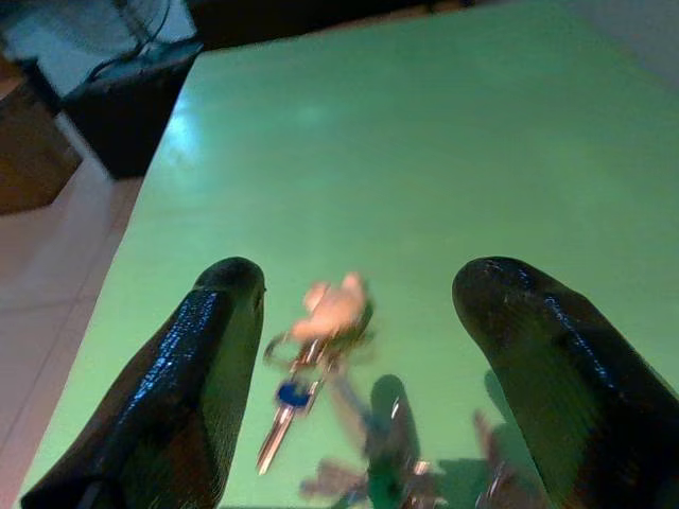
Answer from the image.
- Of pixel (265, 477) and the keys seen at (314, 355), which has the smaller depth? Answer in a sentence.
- Between pixel (265, 477) and the keys seen at (314, 355), the one that comes first in depth is pixel (265, 477).
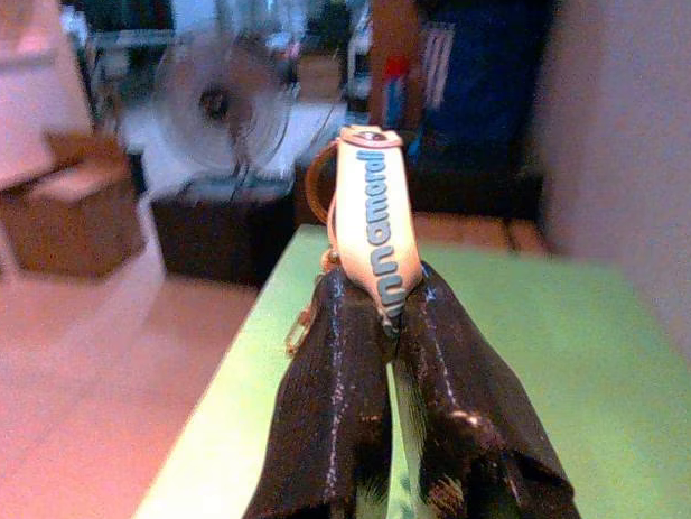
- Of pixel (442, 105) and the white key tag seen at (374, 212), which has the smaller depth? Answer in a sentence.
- Between pixel (442, 105) and the white key tag seen at (374, 212), the one that comes first in depth is the white key tag seen at (374, 212).
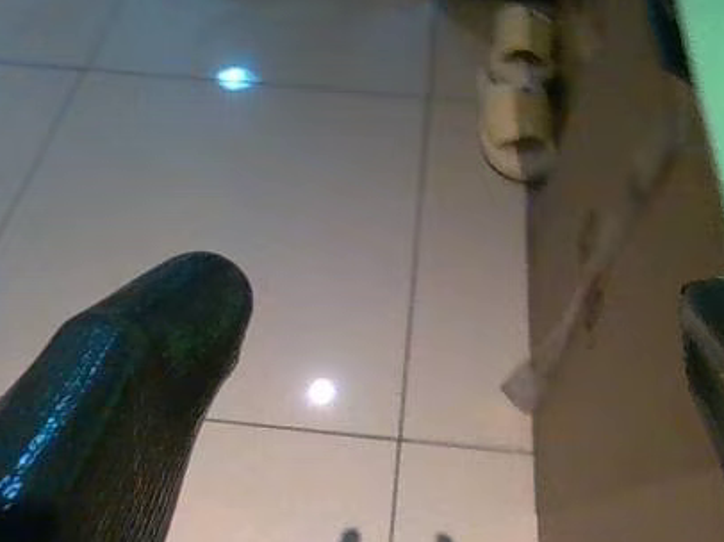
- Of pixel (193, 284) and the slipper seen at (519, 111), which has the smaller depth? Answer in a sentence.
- Between pixel (193, 284) and the slipper seen at (519, 111), the one that comes first in depth is pixel (193, 284).
